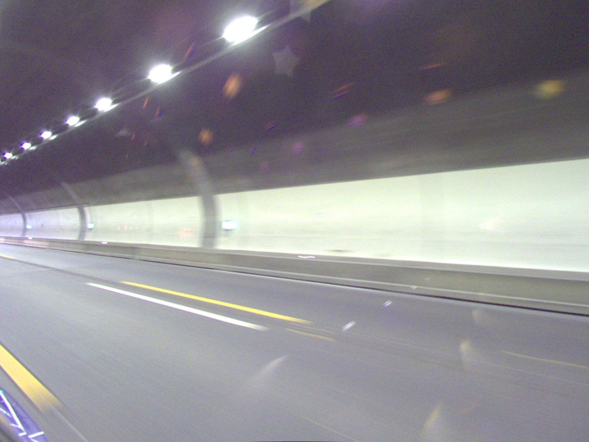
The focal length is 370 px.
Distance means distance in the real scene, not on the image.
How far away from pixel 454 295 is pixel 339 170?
326 inches

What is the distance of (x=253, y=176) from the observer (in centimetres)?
1742

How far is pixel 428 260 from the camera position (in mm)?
12440

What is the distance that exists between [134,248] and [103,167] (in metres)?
5.88

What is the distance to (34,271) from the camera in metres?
15.5

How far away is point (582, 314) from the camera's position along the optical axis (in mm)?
5540

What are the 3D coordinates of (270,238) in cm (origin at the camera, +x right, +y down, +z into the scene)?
(-116, 81, 1769)

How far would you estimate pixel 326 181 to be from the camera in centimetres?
1497

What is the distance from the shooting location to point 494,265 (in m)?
11.1

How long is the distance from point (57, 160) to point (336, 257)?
2393cm

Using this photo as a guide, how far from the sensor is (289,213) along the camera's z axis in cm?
1677

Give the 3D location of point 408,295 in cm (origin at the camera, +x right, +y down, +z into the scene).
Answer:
(228, 146, 734)

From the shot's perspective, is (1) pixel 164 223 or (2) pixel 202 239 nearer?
(2) pixel 202 239

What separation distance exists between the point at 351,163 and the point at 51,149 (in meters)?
22.3

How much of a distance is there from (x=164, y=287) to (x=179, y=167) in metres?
10.9

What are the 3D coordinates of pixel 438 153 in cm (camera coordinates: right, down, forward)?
(459, -211, 1167)

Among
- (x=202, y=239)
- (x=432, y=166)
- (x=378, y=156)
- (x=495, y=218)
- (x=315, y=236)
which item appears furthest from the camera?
(x=202, y=239)

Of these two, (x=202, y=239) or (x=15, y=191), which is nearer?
(x=202, y=239)

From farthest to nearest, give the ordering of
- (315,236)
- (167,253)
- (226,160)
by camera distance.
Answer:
(167,253), (226,160), (315,236)

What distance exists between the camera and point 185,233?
22.6m

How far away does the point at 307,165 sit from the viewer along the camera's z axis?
49.7ft

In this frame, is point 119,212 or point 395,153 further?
point 119,212

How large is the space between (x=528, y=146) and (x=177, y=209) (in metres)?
18.8
